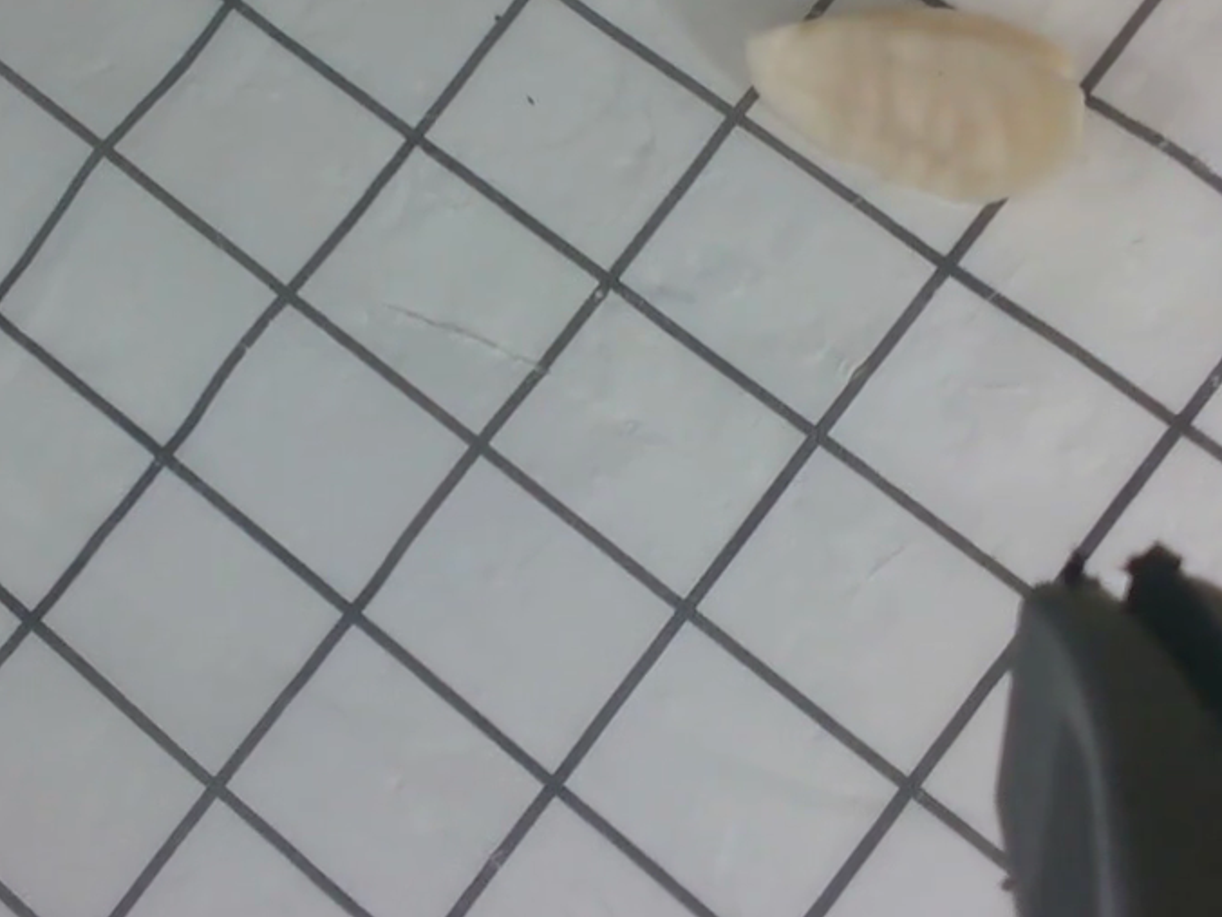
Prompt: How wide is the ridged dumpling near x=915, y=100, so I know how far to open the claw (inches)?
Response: About 1.3 inches across.

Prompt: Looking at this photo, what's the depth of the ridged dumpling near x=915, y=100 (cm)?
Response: Around 29.2 centimetres.

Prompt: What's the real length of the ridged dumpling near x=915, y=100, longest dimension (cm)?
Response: close to 5.9 centimetres

